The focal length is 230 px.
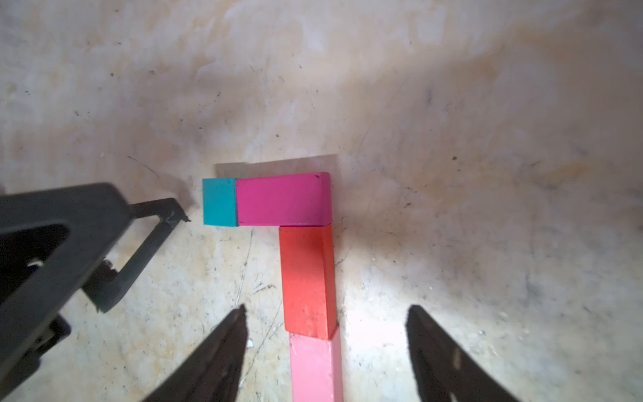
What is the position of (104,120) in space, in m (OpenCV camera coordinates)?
(-0.212, -0.071, 0.219)

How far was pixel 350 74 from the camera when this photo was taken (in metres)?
0.131

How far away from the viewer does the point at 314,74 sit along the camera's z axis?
139 mm

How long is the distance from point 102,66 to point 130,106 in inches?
2.22

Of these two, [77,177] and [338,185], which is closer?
[338,185]

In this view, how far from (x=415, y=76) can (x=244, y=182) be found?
0.372 feet

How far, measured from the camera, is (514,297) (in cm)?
10.8

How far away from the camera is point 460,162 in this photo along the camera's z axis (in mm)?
113

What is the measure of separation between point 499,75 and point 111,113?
0.305 metres

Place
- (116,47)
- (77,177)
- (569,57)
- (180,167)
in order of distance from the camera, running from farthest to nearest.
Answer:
1. (77,177)
2. (116,47)
3. (180,167)
4. (569,57)

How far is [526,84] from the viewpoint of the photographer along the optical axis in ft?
0.337

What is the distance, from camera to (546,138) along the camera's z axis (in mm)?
101

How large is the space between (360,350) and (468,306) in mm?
65

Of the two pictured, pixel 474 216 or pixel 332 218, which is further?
pixel 332 218

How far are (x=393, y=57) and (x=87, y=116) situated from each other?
29.7 cm

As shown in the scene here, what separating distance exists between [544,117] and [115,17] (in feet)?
1.090

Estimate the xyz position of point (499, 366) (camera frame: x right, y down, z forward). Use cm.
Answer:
(8.7, 7.7, 11.1)

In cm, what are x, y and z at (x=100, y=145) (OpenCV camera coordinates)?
(-21.9, -4.9, 22.3)

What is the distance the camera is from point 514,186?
0.106 metres

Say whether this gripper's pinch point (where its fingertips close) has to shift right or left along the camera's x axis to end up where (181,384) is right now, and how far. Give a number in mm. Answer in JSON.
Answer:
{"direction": "left", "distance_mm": 38}

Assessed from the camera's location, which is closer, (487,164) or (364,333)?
(487,164)

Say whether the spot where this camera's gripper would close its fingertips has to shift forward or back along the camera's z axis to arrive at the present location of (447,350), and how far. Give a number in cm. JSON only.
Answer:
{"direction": "back", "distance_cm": 2.5}

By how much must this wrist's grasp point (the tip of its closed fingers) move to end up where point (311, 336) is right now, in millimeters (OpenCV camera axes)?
(-6, 25, 37)

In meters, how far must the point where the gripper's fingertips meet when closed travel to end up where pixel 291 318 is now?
0.048

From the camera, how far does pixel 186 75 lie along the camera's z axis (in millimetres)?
178

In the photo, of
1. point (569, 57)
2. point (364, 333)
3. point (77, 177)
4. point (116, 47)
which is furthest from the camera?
point (77, 177)

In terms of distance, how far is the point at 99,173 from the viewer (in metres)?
0.225
